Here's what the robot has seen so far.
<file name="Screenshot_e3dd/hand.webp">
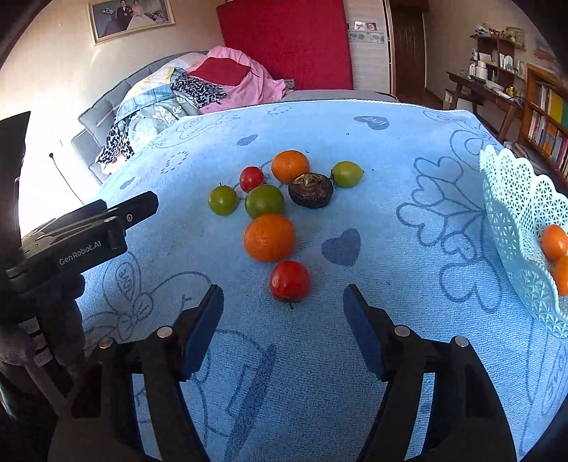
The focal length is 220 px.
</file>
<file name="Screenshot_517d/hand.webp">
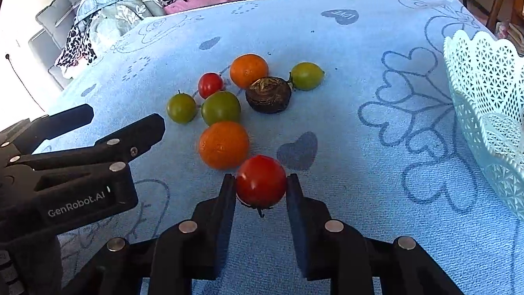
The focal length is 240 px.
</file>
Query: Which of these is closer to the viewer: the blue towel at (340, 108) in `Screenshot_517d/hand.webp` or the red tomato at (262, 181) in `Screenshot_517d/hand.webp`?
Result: The red tomato is closest.
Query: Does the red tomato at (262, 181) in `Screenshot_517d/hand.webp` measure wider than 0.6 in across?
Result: yes
